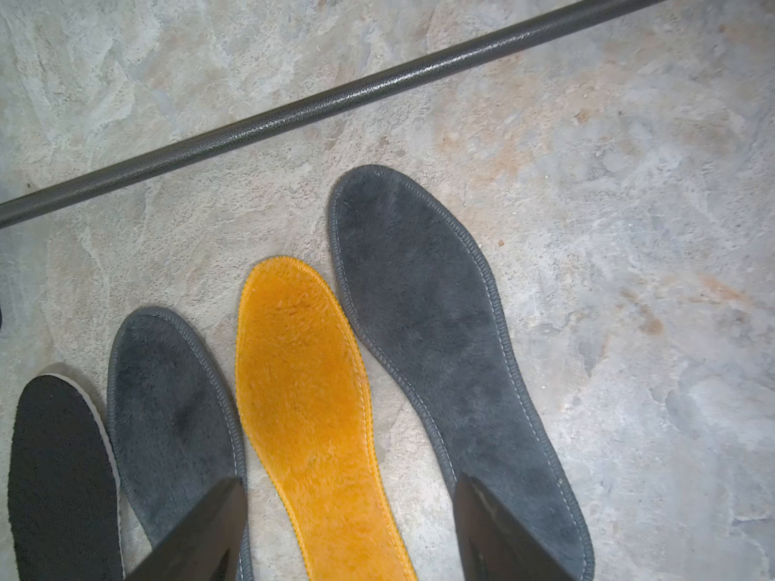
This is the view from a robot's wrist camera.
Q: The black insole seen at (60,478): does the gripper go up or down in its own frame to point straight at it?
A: down
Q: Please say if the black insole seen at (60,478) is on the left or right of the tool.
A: left
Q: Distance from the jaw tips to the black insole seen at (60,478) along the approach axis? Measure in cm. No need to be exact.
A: approx. 7 centimetres
